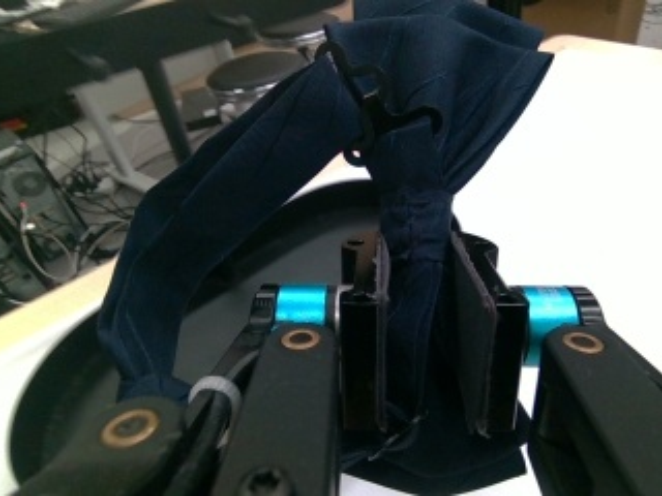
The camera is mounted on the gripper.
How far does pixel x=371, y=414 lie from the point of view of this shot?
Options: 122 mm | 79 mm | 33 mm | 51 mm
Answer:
79 mm
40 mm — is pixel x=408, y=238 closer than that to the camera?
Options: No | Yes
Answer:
No
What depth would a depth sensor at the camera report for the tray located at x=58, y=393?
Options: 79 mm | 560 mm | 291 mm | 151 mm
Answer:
291 mm
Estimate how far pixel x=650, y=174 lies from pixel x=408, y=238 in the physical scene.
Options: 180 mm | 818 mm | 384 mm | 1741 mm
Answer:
384 mm
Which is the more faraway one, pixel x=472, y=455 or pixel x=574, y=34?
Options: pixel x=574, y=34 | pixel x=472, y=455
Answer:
pixel x=574, y=34
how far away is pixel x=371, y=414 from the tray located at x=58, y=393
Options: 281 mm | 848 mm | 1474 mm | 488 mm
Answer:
281 mm
